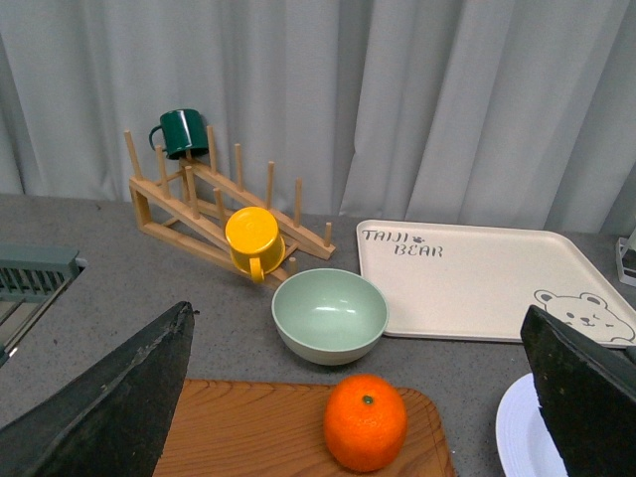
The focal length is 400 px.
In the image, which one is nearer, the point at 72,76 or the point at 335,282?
the point at 335,282

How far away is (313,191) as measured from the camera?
2.389ft

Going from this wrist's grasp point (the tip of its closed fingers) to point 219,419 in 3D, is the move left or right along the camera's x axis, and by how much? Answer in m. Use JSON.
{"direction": "left", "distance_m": 0.105}

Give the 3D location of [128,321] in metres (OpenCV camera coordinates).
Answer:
(-0.239, 0.098, 0.500)

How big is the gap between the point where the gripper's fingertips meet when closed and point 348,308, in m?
0.417

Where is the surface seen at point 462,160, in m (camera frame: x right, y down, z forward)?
(0.249, -0.144, 0.679)

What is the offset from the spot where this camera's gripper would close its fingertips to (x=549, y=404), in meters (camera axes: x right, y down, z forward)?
(0.042, 0.018, -0.014)

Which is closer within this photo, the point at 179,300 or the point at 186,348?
the point at 186,348

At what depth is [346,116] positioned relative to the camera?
669mm

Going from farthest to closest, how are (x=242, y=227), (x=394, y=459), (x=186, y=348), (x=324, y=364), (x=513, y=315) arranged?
(x=513, y=315) → (x=242, y=227) → (x=324, y=364) → (x=394, y=459) → (x=186, y=348)

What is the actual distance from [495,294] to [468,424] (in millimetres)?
242

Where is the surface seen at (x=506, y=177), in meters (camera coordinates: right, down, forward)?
(0.336, -0.119, 0.702)

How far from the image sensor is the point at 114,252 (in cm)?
62.4

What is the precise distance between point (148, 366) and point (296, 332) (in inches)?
16.15

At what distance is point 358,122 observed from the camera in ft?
2.113

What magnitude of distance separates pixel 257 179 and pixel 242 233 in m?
0.257

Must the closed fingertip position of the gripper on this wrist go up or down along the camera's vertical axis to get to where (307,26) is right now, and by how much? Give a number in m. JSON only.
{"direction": "up", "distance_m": 0.338}

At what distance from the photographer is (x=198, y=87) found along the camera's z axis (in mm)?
653

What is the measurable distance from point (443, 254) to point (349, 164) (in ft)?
0.750

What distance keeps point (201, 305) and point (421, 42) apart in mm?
506

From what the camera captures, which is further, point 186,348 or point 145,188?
point 145,188

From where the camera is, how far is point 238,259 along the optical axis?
0.520 metres

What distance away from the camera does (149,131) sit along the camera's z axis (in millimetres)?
691

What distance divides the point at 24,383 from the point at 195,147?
0.409 m

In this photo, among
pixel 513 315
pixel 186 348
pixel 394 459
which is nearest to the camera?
pixel 186 348

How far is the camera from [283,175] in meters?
0.712

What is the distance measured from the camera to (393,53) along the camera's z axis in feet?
1.934
